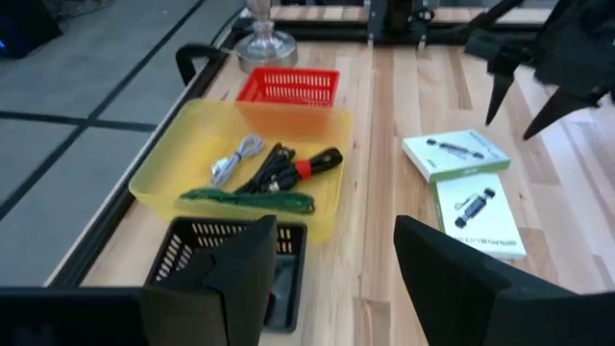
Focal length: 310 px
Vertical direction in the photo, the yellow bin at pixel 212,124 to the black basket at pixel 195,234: down.
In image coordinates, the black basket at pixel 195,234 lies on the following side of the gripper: left.
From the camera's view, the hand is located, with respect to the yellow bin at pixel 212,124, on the right.
